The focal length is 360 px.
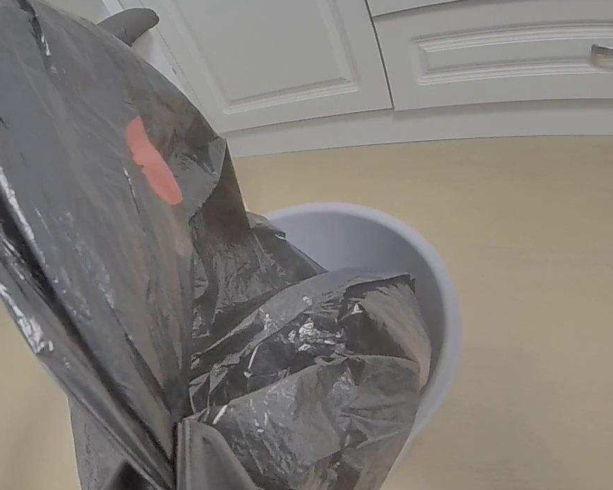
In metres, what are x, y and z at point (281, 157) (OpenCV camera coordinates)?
(-0.052, -0.202, 0.843)

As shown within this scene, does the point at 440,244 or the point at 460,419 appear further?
the point at 440,244

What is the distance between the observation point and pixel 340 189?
711 millimetres

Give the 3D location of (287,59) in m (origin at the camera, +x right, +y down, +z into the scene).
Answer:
(-0.019, -0.342, 0.647)

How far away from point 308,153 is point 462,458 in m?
0.639

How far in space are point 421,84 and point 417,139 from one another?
12.6 centimetres

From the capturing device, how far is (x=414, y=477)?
1.210ft

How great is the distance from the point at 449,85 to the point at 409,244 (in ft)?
1.526

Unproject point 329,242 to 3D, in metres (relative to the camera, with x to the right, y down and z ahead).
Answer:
(0.022, -0.002, 0.344)

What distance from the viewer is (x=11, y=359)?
24.40 inches

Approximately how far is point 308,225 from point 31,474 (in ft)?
1.989

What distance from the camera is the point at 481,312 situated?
1.572ft

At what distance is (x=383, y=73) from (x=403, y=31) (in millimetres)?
85

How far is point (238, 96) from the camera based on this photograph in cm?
73.6

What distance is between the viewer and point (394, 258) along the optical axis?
0.303m

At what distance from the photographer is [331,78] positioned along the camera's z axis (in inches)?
26.06

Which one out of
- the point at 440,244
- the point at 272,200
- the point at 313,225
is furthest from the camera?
the point at 272,200

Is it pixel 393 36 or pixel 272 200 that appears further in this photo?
pixel 272 200

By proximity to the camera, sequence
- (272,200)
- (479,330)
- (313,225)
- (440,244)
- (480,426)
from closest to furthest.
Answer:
1. (313,225)
2. (480,426)
3. (479,330)
4. (440,244)
5. (272,200)

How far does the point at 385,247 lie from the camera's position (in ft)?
1.006

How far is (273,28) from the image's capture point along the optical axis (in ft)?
1.969

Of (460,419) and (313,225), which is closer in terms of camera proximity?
(313,225)

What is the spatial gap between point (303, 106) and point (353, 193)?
0.203 m
